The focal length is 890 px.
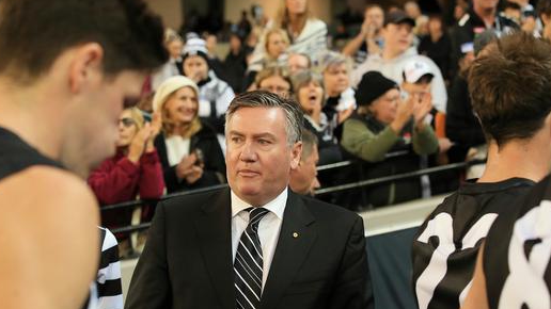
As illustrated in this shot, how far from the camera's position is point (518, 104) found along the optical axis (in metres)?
2.70

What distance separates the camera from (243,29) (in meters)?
16.1

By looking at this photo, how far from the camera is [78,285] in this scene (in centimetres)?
153

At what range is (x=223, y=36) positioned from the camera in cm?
1808

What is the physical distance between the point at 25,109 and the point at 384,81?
4.71 meters

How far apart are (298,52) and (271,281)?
497cm

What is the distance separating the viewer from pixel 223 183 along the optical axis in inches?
231

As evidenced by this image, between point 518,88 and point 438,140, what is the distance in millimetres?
3917

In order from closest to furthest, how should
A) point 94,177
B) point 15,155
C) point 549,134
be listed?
point 15,155, point 549,134, point 94,177

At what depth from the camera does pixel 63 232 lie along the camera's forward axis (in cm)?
151

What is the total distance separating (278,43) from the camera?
8.30m

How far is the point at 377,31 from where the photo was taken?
10156 mm

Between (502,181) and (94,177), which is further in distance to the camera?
(94,177)

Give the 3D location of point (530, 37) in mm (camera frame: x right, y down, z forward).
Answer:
(822, -377, 2875)

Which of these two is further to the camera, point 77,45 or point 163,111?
point 163,111

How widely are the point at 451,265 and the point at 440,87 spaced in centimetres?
500

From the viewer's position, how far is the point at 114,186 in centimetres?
531

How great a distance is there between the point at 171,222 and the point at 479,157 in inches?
149

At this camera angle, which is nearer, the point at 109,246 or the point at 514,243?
the point at 514,243

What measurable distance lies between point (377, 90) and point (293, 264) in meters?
3.07

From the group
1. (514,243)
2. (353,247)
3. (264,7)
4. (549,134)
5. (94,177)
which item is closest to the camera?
(514,243)

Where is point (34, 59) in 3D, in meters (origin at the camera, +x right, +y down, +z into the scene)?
(-0.45, -0.18, 1.68)

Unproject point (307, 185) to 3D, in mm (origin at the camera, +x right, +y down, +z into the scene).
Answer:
(165, 165, 4653)
